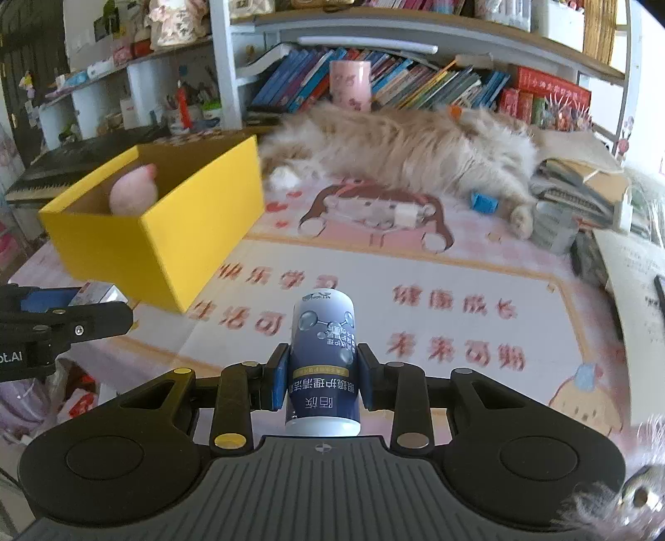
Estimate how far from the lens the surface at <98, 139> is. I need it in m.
0.817
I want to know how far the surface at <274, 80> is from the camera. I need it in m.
0.652
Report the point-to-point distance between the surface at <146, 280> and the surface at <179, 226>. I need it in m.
0.065
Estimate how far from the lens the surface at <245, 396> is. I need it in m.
0.074
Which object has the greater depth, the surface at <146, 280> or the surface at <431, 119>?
surface at <431, 119>
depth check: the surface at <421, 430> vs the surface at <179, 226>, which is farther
surface at <179, 226>
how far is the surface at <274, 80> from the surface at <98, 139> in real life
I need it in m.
0.704
